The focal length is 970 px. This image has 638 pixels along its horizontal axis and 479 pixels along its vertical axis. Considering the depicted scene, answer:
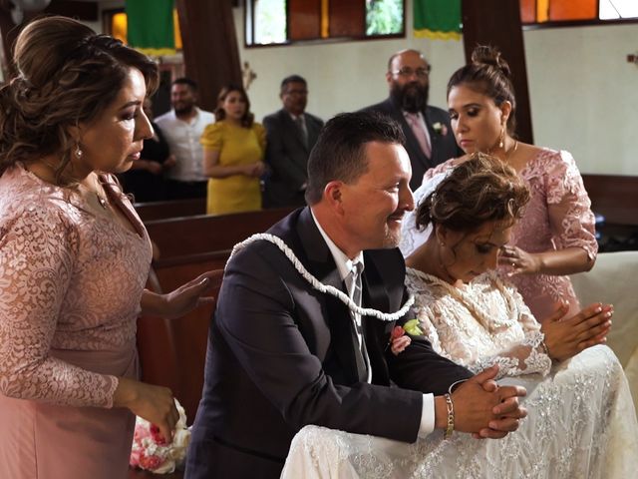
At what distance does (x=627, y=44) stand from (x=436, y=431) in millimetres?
8430

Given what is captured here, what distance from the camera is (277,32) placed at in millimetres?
12320

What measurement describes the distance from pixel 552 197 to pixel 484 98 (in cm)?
38

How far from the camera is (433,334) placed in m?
2.35

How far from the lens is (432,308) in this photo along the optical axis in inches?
94.2

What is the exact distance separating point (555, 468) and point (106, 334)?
1088 millimetres

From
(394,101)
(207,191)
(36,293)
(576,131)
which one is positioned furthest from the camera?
(576,131)

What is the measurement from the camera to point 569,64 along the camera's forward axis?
1000 centimetres

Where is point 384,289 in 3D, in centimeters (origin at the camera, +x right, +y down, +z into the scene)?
(14, 11, 213)

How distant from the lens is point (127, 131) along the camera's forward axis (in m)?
1.88

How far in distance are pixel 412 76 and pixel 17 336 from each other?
4.06 metres

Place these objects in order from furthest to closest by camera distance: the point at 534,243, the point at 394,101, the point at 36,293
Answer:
1. the point at 394,101
2. the point at 534,243
3. the point at 36,293

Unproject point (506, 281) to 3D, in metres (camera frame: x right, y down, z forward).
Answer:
(0.53, 0.12, 2.71)

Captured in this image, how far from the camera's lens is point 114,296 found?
6.19ft

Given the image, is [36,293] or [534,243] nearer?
[36,293]

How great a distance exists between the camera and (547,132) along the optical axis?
33.9 ft

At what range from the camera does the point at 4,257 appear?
67.5 inches

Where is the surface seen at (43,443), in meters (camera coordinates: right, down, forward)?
(-0.54, 0.40, 1.90)

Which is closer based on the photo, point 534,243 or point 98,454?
point 98,454

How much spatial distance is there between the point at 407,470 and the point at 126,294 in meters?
0.65

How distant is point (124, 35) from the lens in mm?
14133

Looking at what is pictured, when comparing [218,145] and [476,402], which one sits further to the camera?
[218,145]

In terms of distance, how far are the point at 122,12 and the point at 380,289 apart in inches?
500
